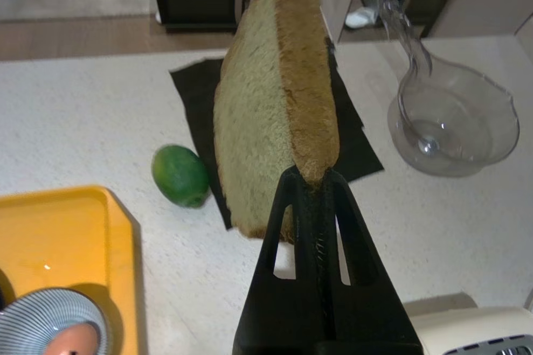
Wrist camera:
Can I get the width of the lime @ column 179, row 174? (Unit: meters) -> 0.087
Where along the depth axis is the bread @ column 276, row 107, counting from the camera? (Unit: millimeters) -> 114
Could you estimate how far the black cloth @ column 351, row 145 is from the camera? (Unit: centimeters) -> 54.1
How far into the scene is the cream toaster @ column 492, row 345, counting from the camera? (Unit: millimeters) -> 275
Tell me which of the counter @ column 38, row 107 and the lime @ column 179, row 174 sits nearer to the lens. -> lime
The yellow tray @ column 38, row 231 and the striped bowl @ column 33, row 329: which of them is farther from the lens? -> yellow tray
